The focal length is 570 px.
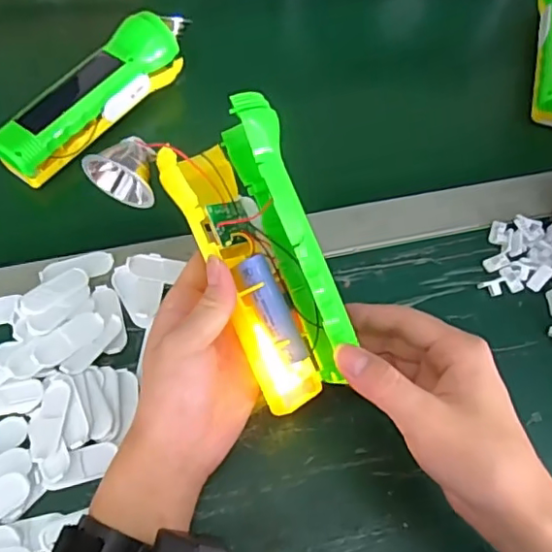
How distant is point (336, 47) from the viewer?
1064 millimetres

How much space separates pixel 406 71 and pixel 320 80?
0.158 metres

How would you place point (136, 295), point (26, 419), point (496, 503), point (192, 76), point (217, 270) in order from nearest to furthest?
point (496, 503)
point (217, 270)
point (26, 419)
point (136, 295)
point (192, 76)

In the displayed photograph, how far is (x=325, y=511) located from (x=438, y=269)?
0.196m

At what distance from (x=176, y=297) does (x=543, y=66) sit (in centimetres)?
40.4

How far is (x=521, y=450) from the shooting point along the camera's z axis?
10.92 inches

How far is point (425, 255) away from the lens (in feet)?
1.430

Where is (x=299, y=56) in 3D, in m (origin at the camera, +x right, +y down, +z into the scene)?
(0.040, -0.392, 1.067)

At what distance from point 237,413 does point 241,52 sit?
33.47 inches

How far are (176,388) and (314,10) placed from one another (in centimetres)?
90.1

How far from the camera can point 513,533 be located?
264mm

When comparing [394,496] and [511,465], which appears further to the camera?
[394,496]

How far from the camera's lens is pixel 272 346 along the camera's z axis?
321 mm

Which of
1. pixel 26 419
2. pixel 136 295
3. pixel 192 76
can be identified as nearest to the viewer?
pixel 26 419

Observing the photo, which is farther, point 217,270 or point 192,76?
point 192,76

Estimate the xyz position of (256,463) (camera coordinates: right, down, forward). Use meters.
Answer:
(-0.012, 0.118, 0.345)

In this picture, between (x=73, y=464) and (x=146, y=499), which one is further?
(x=73, y=464)

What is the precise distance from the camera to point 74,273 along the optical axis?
1.276ft

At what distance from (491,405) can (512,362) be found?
13.2cm

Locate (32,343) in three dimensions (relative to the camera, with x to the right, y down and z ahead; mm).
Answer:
(-156, 44, 353)

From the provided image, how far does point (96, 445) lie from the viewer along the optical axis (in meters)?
0.334

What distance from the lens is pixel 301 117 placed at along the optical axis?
1141 mm

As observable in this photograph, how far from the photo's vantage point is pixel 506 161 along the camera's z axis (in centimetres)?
111.1
